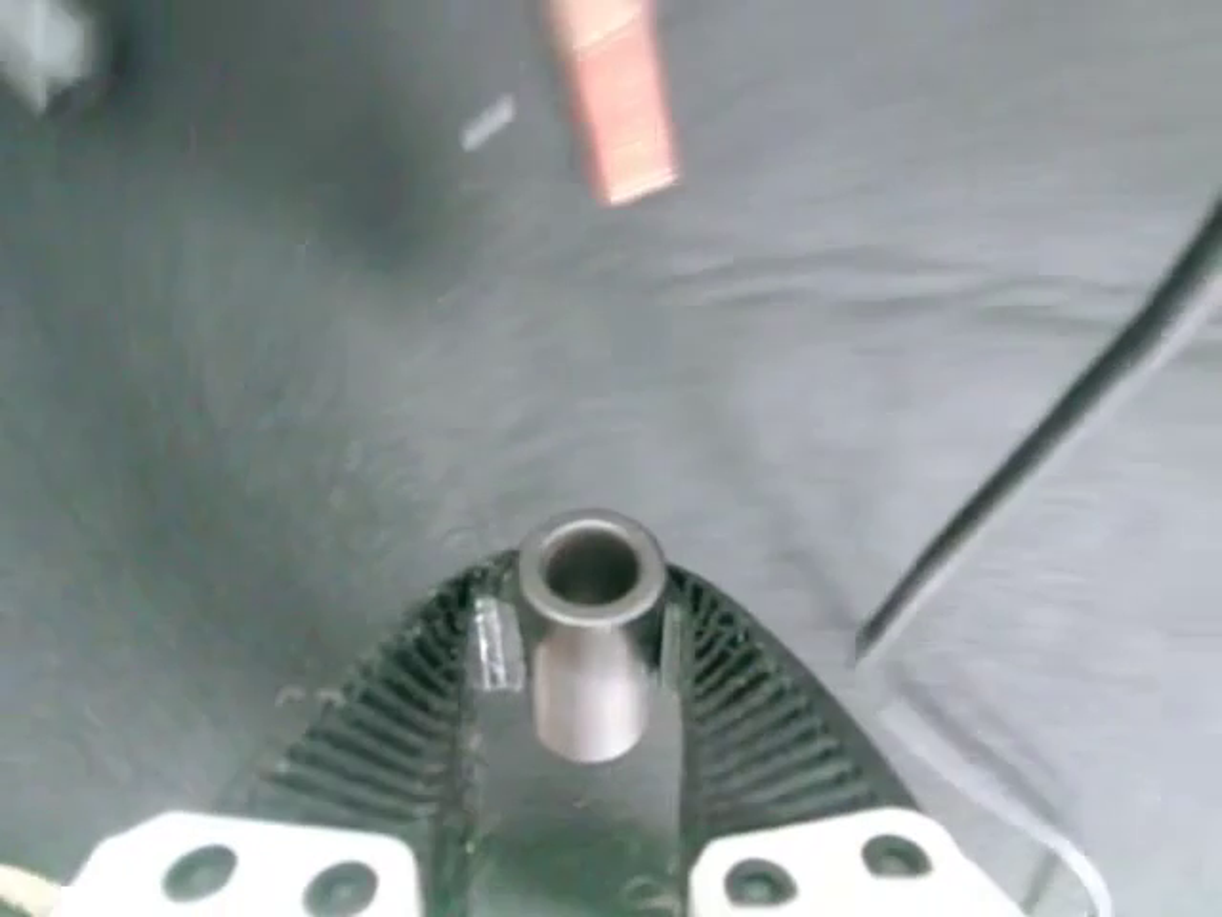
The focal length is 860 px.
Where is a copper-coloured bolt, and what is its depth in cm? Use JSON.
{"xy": [613, 94], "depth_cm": 14.6}
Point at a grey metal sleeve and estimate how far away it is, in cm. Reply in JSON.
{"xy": [585, 673], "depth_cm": 11.7}
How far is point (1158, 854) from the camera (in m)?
0.24
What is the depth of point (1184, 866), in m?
0.25
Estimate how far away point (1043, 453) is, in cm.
18.1
